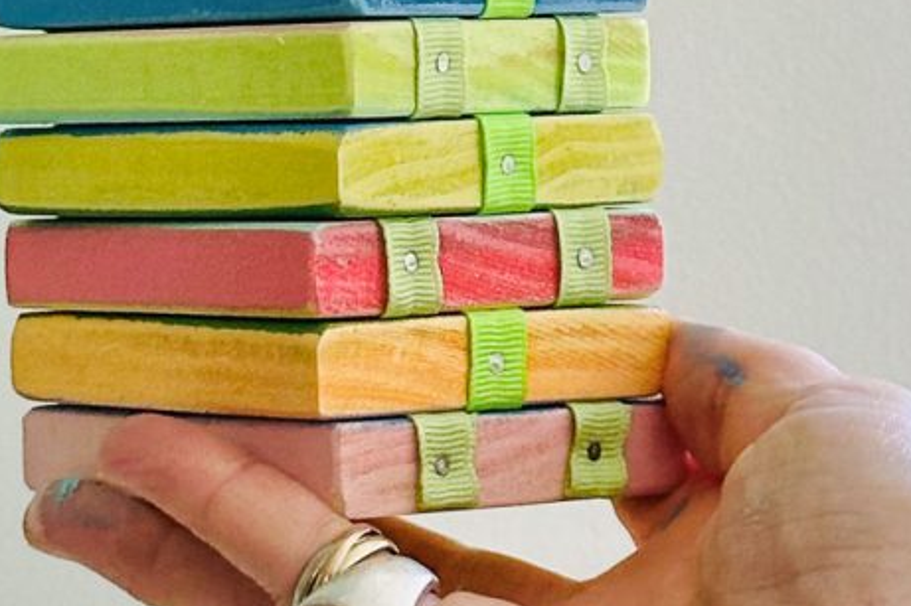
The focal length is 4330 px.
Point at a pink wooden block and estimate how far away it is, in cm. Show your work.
Pixel: (370, 451)
Edge pixels: (24, 445), (680, 462)
Span in pixels = sqrt((680 - 24)**2 + (462 - 445)**2) = 656 px
Actual span ~ 7.3 cm
Depth = focal length * actual span / span in pixels = 4330 * 7.3 / 656 = 48.2 cm
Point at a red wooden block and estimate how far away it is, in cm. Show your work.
Pixel: (303, 265)
Edge pixels: (6, 271), (662, 259)
Span in pixels = sqrt((662 - 6)**2 + (271 - 259)**2) = 656 px
Actual span ~ 7.3 cm
Depth = focal length * actual span / span in pixels = 4330 * 7.3 / 656 = 48.2 cm
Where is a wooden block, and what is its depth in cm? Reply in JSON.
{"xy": [285, 72], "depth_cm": 47.2}
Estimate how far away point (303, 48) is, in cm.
47.0
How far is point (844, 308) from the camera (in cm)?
60.9
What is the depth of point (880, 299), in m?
0.609
